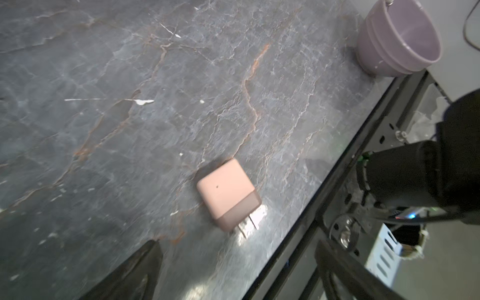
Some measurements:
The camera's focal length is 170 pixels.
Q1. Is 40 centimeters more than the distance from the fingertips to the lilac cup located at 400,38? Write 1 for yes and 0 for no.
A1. 1

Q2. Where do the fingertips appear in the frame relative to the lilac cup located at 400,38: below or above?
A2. below

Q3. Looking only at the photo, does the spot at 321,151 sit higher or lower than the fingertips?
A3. higher

